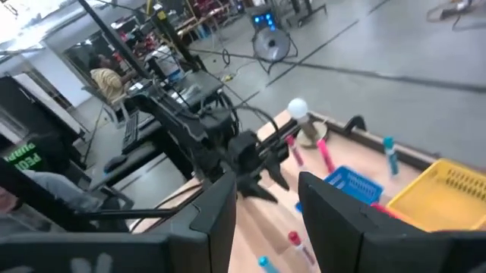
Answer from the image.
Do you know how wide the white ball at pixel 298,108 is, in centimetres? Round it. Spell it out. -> Five centimetres.
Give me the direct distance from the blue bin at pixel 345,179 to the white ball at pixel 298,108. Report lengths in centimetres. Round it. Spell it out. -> Twenty-three centimetres.
